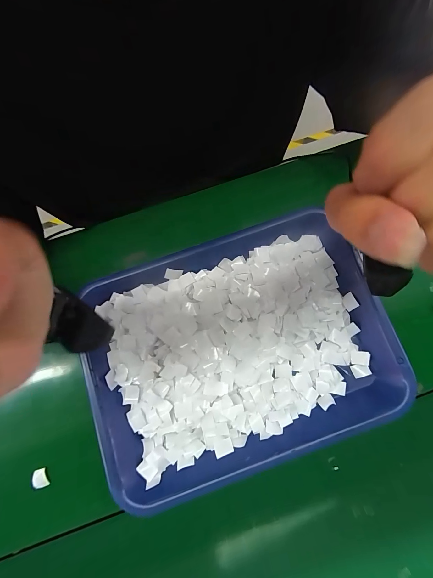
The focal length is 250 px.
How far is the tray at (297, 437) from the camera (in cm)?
28.9
